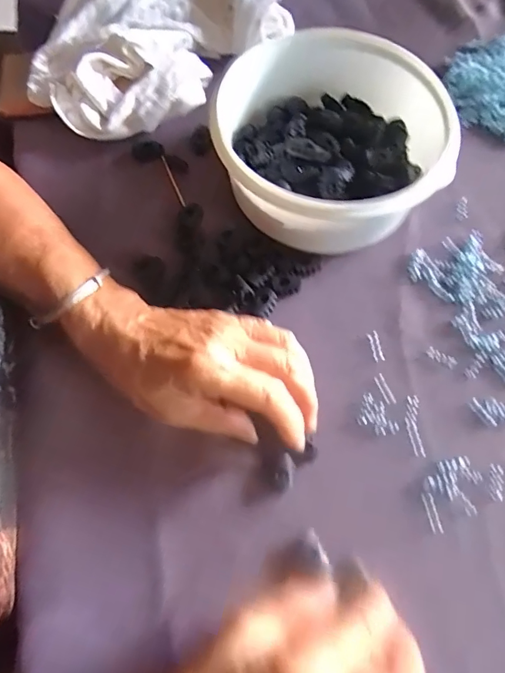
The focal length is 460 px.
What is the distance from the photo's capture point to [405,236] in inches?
13.82

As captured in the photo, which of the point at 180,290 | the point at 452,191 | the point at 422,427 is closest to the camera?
the point at 422,427

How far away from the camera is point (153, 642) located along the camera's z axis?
26.0 centimetres

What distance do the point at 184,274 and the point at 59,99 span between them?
0.18 m

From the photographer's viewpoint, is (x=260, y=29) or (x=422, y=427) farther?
(x=260, y=29)

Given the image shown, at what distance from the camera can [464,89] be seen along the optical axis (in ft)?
1.24

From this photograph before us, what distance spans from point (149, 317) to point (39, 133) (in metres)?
0.23

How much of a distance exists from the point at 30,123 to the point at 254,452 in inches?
13.06

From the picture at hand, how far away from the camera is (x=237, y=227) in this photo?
34.8 centimetres

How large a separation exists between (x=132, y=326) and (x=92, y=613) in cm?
15.4

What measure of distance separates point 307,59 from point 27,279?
26.0cm

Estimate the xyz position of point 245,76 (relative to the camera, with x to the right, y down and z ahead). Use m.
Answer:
(-0.005, -0.191, 0.317)

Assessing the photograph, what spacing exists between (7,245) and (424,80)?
1.026 ft

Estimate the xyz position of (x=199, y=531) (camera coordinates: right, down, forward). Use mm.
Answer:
(-31, 112, 283)

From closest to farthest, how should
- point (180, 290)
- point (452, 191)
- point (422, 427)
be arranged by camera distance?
point (422, 427), point (180, 290), point (452, 191)

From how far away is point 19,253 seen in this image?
11.55 inches

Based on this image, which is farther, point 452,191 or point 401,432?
point 452,191

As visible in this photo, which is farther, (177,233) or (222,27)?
(222,27)

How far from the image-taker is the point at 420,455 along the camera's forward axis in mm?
296

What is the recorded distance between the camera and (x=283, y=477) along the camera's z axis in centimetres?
29.0

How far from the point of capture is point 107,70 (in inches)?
14.00

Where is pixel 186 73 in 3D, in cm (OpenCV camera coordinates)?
(-5.6, -22.4, 36.9)

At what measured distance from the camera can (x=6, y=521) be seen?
0.27 m
